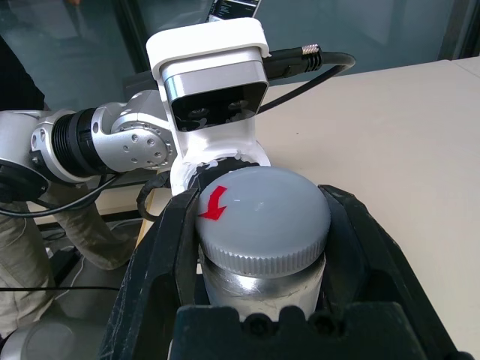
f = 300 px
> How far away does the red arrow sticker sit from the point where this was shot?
10.8 centimetres.
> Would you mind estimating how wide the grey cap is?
4.7 centimetres.
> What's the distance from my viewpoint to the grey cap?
10.3 centimetres.
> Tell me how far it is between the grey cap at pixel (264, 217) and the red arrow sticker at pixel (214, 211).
1.9 centimetres.
